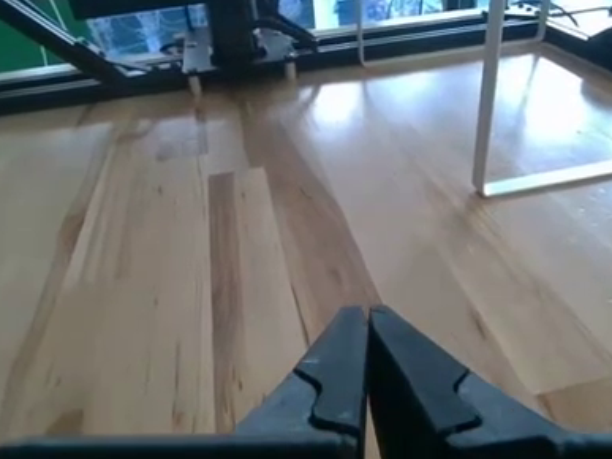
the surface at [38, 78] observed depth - 60.7 cm.
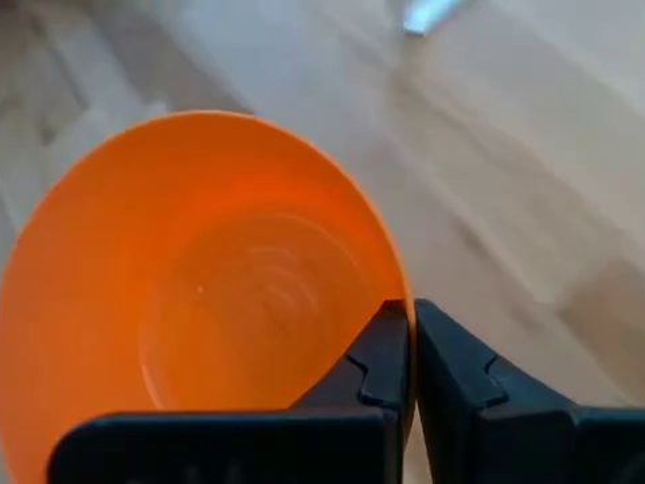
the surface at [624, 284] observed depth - 16.9 cm.
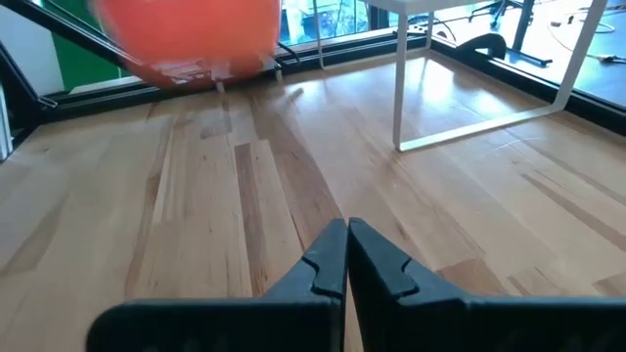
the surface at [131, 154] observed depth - 42.4 cm.
